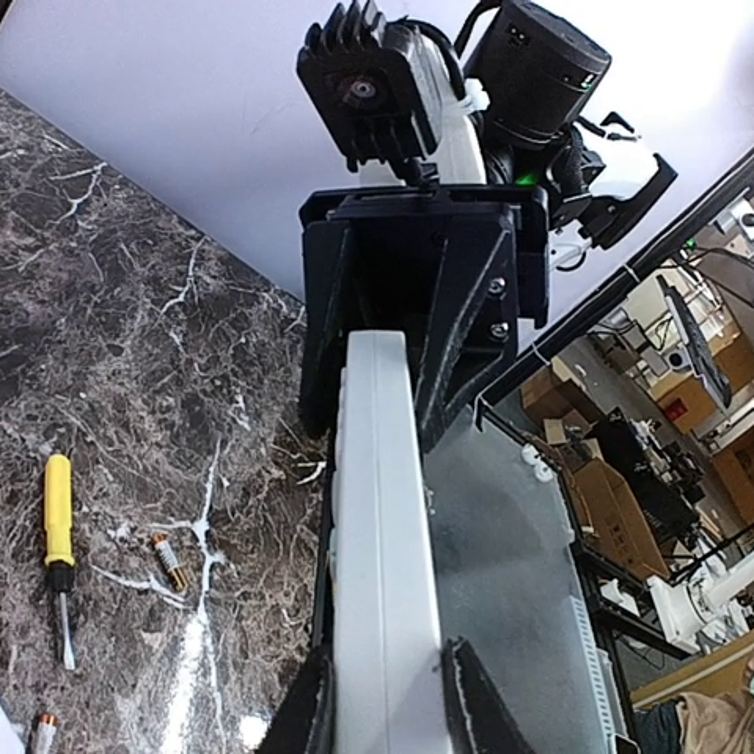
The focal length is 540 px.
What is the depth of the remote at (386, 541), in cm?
10.9
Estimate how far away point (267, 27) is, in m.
0.591
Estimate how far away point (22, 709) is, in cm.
21.3
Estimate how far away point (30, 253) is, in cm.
42.6
